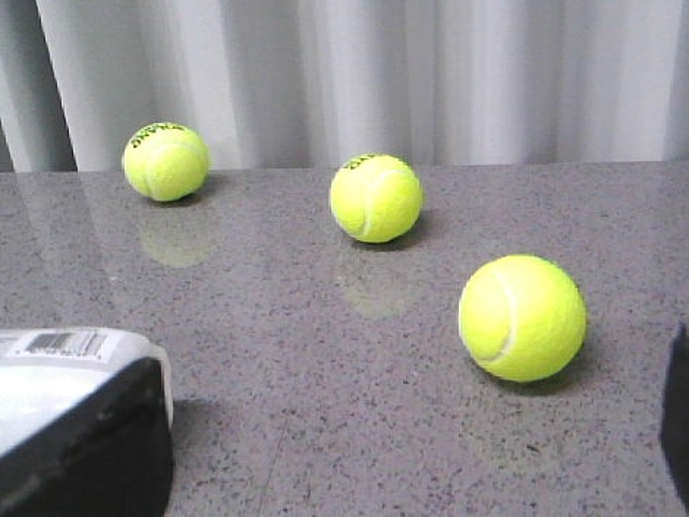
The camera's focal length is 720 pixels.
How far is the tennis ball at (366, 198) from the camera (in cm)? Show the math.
Actual size ~ 6.9 cm
Endpoints: (330, 198), (422, 198)
Size in pixels = 422 - 330 = 92 px
Distance from the camera = focal length * actual size / size in pixels = 720 * 6.9 / 92 = 54.0 cm
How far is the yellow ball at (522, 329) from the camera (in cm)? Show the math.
Actual size ~ 6.5 cm
Endpoints: (522, 255), (522, 381)
Size in pixels = 381 - 255 = 126 px
Distance from the camera = focal length * actual size / size in pixels = 720 * 6.5 / 126 = 37.1 cm
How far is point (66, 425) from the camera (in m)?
0.091
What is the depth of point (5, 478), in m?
0.079
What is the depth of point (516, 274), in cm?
37.7
